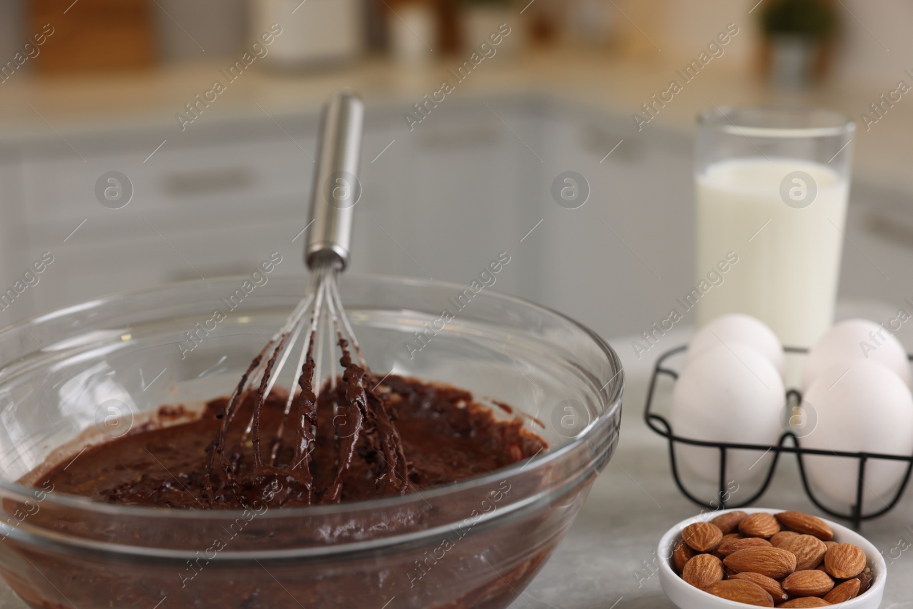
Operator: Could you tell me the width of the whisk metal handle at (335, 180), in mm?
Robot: 19 millimetres
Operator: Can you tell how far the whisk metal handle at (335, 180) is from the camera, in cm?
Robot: 60.1 centimetres
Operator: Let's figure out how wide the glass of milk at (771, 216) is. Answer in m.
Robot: 0.072 metres
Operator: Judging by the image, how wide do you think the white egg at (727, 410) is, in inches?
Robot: 1.7 inches
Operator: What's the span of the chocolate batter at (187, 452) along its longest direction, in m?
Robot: 0.187 metres
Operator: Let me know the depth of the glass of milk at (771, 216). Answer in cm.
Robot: 72.1 centimetres
